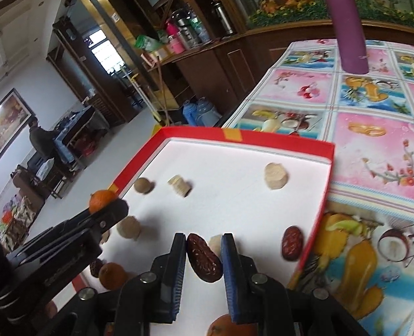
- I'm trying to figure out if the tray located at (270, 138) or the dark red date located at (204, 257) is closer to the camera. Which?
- the dark red date
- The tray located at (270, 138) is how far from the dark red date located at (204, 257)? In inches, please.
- 6.1 in
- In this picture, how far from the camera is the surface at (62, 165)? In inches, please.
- 113.7 in
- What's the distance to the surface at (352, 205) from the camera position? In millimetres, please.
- 150 mm
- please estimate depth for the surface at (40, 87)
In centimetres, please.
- 323.2 cm
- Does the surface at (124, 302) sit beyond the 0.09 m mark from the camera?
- nope
